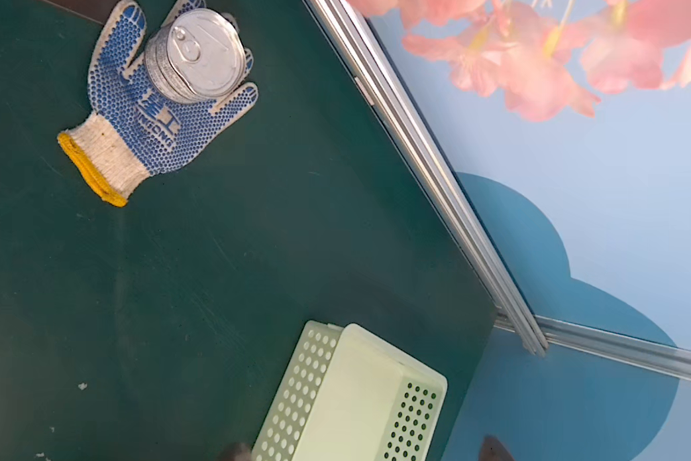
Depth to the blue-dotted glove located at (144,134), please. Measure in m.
approx. 0.427 m
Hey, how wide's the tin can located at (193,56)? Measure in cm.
approx. 8.8 cm
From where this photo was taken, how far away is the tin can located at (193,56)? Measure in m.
approx. 0.399 m
